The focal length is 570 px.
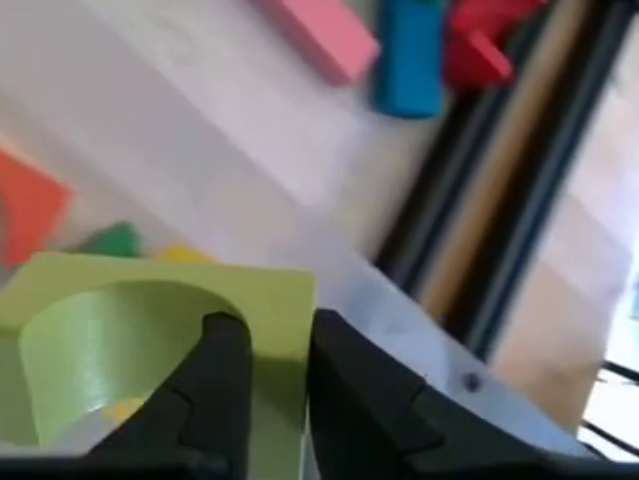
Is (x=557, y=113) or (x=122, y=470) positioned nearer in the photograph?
(x=122, y=470)

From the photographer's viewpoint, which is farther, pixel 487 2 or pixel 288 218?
pixel 487 2

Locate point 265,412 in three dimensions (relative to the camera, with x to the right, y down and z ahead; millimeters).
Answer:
(-9, 27, 90)

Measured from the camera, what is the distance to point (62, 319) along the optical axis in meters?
0.096

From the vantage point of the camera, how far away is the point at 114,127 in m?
0.217

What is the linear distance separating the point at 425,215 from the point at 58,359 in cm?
21.1

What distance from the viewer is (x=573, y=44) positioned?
1.173ft

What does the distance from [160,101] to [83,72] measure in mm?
32

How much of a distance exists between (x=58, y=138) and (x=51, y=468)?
0.198 m

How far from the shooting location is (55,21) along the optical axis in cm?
20.6

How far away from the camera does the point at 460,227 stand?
301 mm

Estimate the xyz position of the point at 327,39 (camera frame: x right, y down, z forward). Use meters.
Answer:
(0.003, -0.088, 0.256)

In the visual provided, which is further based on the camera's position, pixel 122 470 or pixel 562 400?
pixel 562 400

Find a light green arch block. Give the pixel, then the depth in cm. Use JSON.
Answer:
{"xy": [141, 340], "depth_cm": 10.6}

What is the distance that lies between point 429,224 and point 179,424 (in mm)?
232

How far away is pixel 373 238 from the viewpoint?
0.282m

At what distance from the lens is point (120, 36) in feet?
0.720

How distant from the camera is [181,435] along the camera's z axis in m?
0.059
